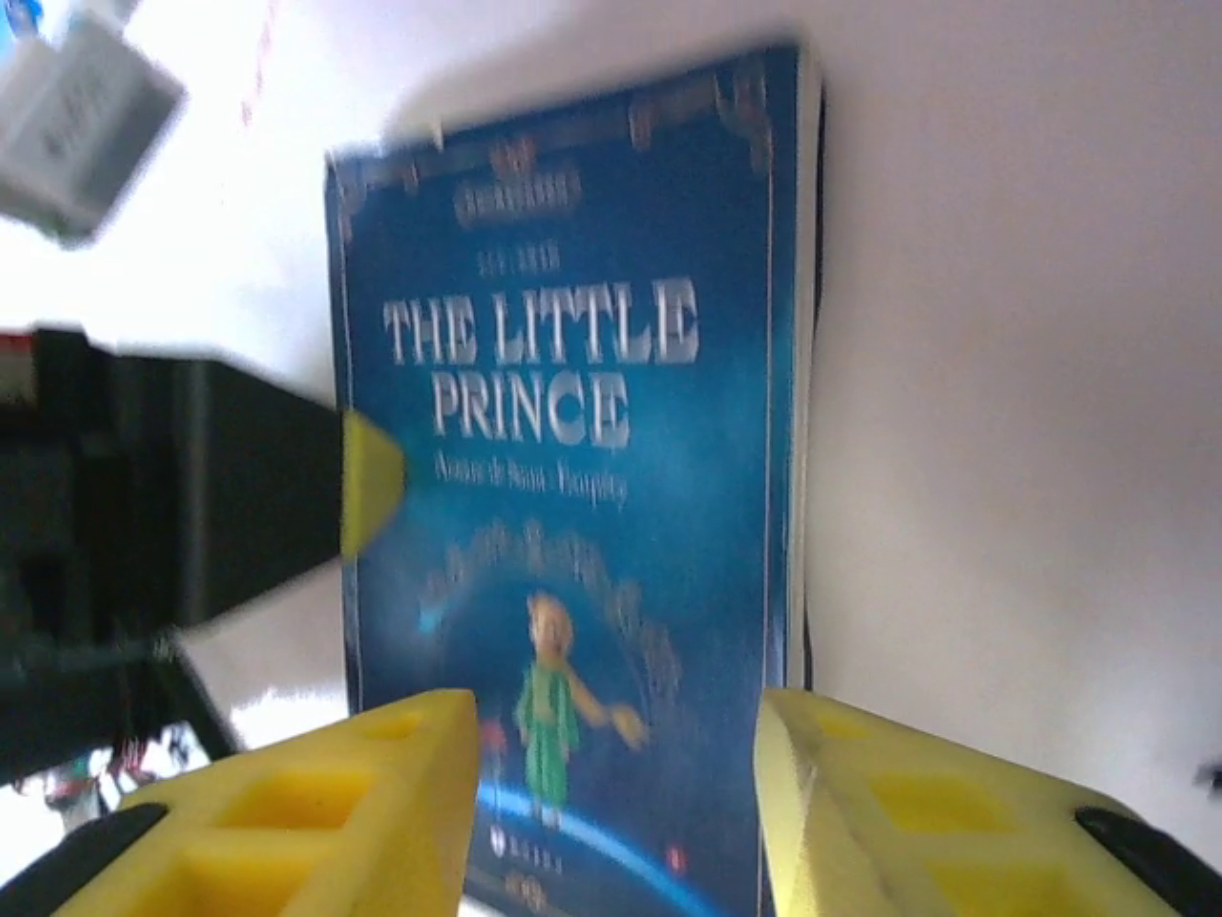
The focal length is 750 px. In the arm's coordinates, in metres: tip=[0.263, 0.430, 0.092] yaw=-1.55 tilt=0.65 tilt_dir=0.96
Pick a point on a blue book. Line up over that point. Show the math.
Blue book: at (573, 478)
Going straight down, the gripper lands at: (789, 599)
Offset right in the picture ≈ -0.053 m
Offset up in the picture ≈ 0.020 m
Picture right, in the arm's axes = (cos(yaw), sin(yaw)) = (cos(-1.55), sin(-1.55)) = (0.021, -1.000)
Picture up, in the arm's axes = (-sin(yaw), cos(yaw)) = (1.000, 0.021)
Move = offset right × picture right + offset up × picture up = -0.053 × (0.021, -1.000) + 0.020 × (1.000, 0.021) = (0.019, 0.053) m
Target = tip + move = (0.263, 0.430) + (0.019, 0.053) = (0.282, 0.483) m
Distance to move = √(0.019² + 0.053²) = 0.056 m
Lined up before the move (within 0.02 m)? 0.056 ≥ 0.02, so no
